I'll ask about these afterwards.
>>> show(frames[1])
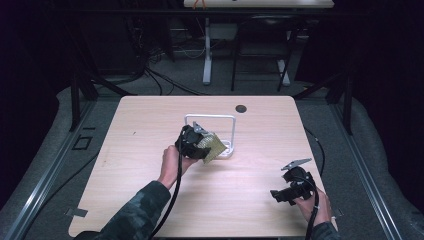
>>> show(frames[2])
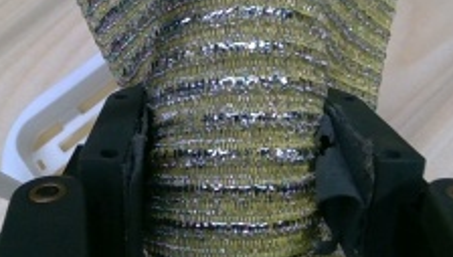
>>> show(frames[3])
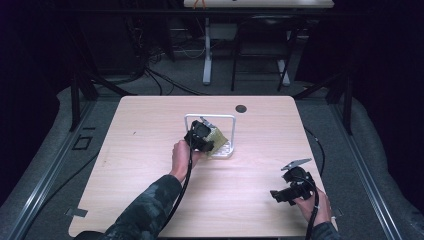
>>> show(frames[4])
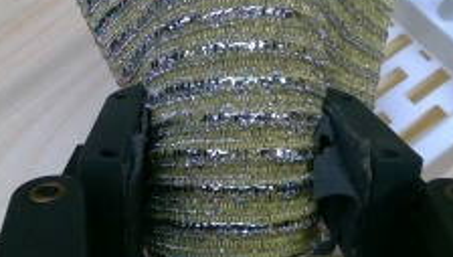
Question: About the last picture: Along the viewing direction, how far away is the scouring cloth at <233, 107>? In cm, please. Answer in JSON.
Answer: {"answer_cm": 8.5}

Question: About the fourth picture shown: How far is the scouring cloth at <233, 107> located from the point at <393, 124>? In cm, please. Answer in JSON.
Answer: {"answer_cm": 9.7}

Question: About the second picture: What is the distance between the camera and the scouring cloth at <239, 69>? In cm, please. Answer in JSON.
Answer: {"answer_cm": 8.6}

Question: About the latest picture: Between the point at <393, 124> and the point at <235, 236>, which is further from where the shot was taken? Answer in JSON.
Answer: {"answer": "point at <393, 124>"}

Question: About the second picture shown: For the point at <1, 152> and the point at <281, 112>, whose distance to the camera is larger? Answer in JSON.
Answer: {"answer": "point at <1, 152>"}

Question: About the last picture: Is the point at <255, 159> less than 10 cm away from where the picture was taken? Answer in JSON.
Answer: {"answer": true}

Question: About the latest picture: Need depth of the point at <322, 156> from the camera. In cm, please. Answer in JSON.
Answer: {"answer_cm": 9.0}

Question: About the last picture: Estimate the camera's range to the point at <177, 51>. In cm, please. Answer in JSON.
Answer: {"answer_cm": 9.0}

